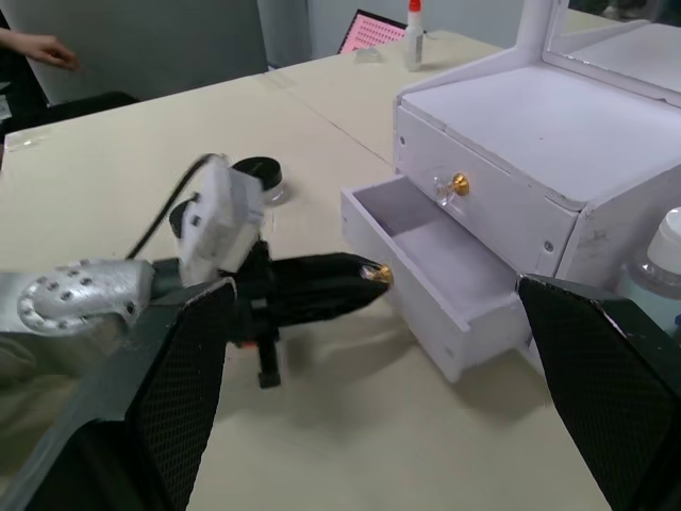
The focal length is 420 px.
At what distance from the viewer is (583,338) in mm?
77

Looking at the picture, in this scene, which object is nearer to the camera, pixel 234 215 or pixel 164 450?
pixel 164 450

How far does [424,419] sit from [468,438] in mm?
25

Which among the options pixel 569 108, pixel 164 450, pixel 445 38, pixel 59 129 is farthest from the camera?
pixel 445 38

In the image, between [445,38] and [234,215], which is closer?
[234,215]

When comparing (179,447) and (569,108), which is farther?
(569,108)

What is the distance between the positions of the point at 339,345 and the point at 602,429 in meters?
0.215

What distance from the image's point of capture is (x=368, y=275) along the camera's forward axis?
10.31 inches

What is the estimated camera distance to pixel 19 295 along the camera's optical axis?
22.3 centimetres

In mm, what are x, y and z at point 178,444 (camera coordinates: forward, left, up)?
(68, 27, -32)

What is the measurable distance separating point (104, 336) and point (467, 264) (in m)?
0.234

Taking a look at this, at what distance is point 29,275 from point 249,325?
128mm

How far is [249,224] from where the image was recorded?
19.4 centimetres

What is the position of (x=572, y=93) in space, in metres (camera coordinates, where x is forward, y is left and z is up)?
(0.274, -0.152, 0.103)

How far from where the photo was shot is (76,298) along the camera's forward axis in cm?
22.1

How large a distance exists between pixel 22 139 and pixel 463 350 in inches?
24.87

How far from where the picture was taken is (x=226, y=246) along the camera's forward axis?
0.657ft

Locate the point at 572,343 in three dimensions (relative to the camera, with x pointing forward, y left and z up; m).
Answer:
(0.080, -0.044, -0.018)

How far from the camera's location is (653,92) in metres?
0.258

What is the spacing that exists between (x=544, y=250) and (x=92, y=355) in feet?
0.793

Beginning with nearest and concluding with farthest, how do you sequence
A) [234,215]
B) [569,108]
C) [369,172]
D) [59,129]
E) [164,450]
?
1. [164,450]
2. [234,215]
3. [569,108]
4. [369,172]
5. [59,129]

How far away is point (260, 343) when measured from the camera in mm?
243

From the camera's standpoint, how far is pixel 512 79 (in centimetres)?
30.1
